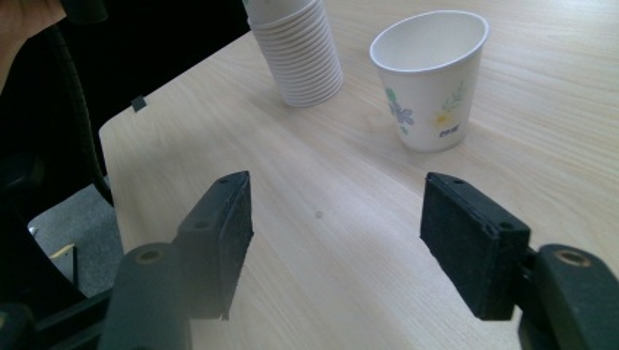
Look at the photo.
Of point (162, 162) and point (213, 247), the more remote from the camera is point (162, 162).
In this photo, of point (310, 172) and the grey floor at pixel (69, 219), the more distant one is the grey floor at pixel (69, 219).
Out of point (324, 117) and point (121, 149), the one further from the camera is point (121, 149).
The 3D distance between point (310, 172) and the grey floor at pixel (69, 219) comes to 1.789 metres.
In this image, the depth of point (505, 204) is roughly 0.198 metres.
